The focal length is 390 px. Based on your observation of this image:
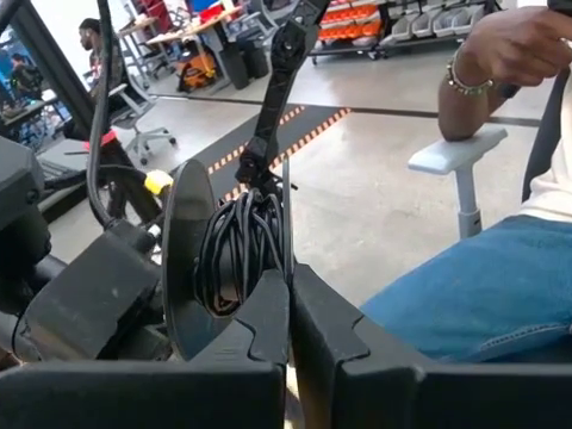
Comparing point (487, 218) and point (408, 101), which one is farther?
point (408, 101)

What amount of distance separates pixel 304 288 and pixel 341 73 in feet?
12.813

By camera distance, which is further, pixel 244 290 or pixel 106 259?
pixel 106 259

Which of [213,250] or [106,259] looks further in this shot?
[106,259]

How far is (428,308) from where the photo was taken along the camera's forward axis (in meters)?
0.649

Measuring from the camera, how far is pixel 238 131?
11.485 feet

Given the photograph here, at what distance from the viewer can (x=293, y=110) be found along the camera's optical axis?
3.405m

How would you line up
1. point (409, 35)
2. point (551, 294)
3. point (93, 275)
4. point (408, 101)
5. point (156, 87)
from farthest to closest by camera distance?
point (156, 87), point (409, 35), point (408, 101), point (551, 294), point (93, 275)

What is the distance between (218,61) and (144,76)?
1460 millimetres

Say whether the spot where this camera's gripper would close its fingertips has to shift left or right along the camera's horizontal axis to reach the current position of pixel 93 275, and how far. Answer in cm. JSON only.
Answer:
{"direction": "left", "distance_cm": 8.2}

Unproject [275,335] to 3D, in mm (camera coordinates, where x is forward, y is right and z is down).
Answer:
(66, -2, 21)

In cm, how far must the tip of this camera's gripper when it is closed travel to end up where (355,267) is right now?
162.7

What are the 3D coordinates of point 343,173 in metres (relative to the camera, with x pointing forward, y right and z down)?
(2.337, 0.336, -0.244)

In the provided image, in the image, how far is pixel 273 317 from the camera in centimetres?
7.2

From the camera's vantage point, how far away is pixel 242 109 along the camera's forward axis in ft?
12.894

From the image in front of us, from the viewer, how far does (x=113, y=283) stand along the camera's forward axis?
158mm

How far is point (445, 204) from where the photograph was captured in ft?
6.008

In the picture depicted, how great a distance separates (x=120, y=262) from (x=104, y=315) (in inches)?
0.89

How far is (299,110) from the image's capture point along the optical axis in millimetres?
3360

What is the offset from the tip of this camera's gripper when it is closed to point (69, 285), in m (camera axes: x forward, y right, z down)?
(0.043, -0.091, 0.009)

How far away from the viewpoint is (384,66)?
3475 mm

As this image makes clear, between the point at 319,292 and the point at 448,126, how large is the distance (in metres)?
0.826

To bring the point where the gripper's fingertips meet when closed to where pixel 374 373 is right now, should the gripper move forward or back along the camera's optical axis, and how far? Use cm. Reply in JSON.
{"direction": "back", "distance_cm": 5.8}

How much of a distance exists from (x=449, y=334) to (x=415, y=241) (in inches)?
43.75

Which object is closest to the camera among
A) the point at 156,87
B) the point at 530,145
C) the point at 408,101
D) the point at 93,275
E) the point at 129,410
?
the point at 129,410

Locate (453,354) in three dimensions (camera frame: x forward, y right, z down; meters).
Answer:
(0.641, 0.268, 0.226)

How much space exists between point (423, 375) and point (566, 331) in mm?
753
